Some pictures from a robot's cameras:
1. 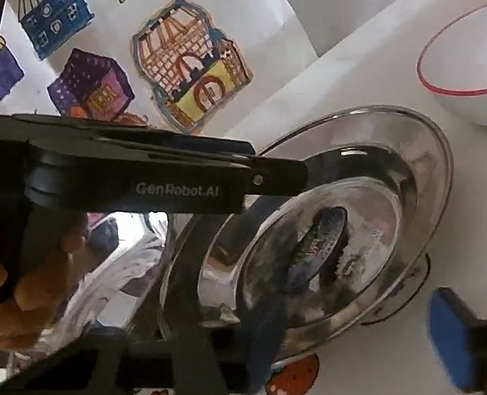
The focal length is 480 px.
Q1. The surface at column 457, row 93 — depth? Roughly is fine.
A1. It's about 8 inches away.

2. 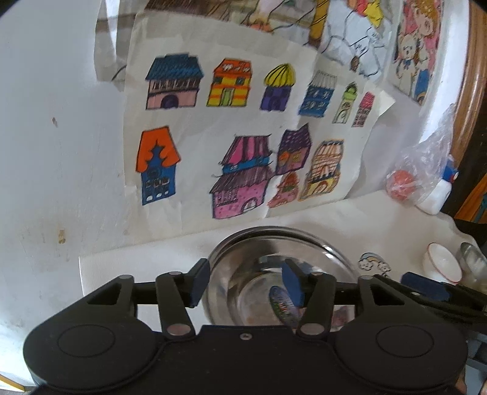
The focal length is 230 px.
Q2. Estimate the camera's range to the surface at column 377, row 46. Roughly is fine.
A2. 9 inches from the camera.

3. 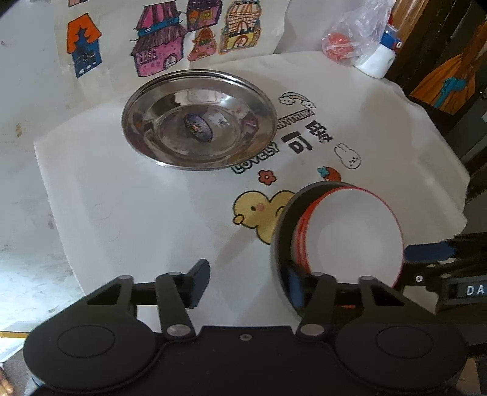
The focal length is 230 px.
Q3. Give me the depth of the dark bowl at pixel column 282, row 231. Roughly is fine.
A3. 6 inches, roughly.

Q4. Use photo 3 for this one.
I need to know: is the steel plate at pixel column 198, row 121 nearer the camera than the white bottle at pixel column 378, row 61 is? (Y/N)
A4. Y.

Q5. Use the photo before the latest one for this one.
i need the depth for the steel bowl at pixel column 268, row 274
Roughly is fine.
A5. I'd estimate 9 inches.

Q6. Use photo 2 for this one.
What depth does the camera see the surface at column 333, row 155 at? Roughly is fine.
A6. 13 inches from the camera.

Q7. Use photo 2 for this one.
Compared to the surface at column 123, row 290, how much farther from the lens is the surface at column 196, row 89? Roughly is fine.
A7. 4 inches, approximately.

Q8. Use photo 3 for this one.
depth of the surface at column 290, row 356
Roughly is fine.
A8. It's roughly 2 inches from the lens.

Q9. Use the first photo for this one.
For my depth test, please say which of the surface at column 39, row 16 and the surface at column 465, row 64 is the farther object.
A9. Probably the surface at column 39, row 16.

